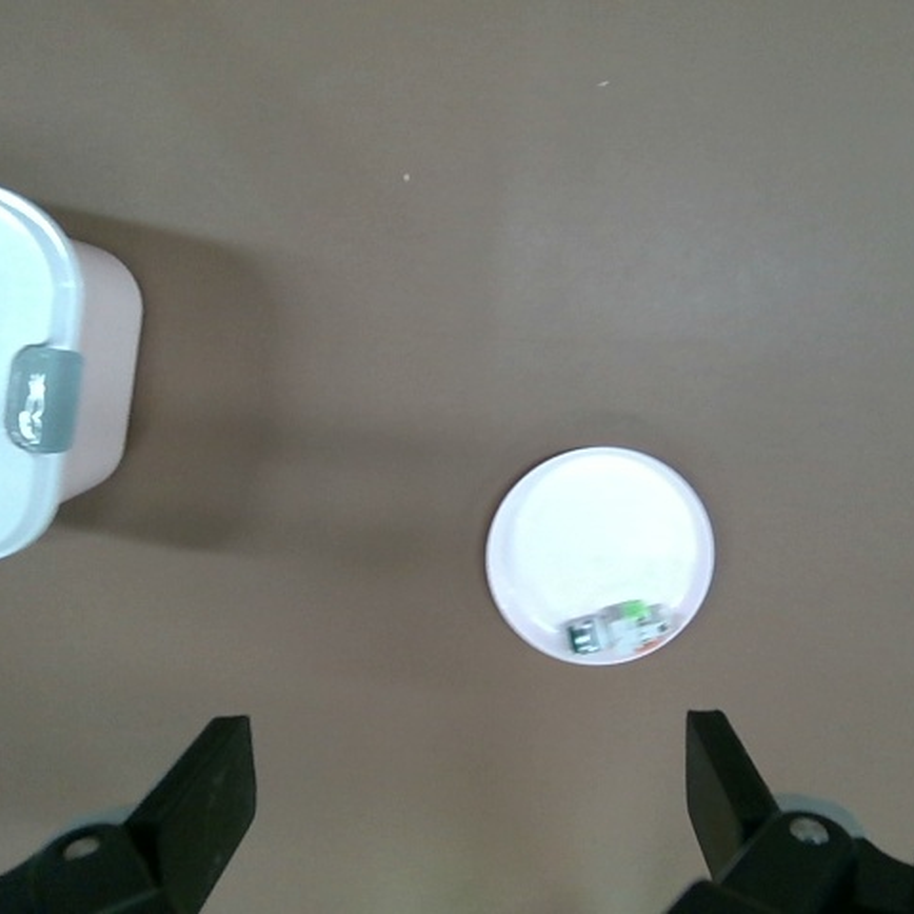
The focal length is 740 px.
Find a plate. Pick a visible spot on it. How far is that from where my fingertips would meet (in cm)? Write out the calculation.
Where the fingertips would meet: pixel (469, 728), depth ≈ 16.4 cm
Plate: pixel (600, 553), depth ≈ 62.0 cm
Ahead = object depth − fingertip depth = 62.0 − 16.4 = 45.6 cm
Right of the fingertips ≈ 8.0 cm
Down from the fingertips ≈ 1.8 cm
Straight-line distance = √(ahead² + right² + down²) = √(45.6² + 8.0² + 1.8²) = 46.3 cm
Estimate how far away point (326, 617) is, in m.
0.632
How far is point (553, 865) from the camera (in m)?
0.669
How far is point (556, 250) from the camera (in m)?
0.584
